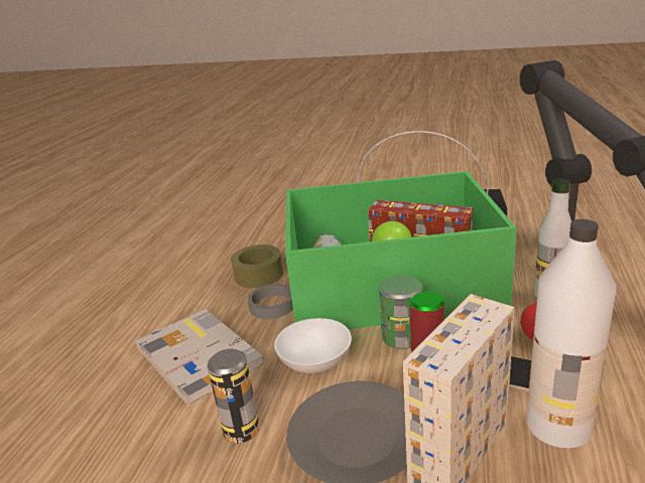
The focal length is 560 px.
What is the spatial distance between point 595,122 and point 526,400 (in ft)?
1.738

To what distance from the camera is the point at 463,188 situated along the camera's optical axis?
1232 mm

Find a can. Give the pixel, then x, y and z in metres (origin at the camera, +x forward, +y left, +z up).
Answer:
(397, 309), at (0.920, -0.124, -0.112)

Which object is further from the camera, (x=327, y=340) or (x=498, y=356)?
(x=327, y=340)

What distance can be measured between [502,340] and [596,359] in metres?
0.115

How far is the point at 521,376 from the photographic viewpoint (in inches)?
33.72

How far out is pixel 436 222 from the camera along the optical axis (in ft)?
3.513

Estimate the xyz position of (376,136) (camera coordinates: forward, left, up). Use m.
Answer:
(2.117, -0.205, 0.399)

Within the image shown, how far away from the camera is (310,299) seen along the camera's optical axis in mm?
995

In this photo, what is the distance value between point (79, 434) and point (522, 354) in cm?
70.5

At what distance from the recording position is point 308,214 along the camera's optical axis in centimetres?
124.0

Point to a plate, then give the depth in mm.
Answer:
(350, 433), 797 mm

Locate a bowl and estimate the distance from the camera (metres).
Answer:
(312, 344), 0.988 metres

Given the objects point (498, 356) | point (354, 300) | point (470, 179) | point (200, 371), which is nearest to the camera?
point (498, 356)

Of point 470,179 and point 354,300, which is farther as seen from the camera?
point 470,179

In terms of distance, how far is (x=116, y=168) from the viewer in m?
2.041

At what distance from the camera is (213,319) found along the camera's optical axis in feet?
3.514

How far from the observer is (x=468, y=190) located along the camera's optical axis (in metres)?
1.202

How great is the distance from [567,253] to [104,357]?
803 millimetres

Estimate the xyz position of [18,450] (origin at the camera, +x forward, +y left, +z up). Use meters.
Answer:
(0.843, 0.444, -0.306)
